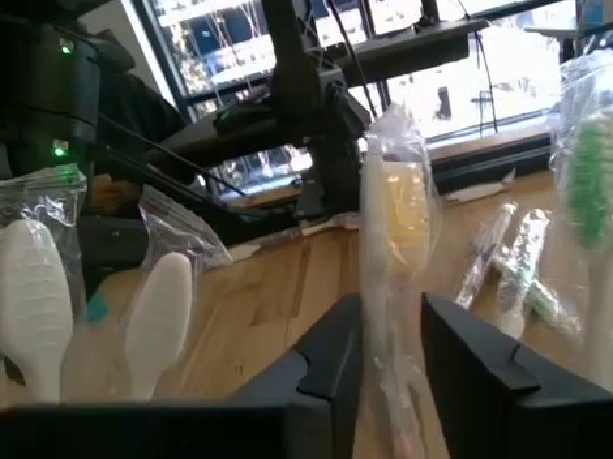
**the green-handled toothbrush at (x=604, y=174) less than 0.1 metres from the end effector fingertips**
Yes.

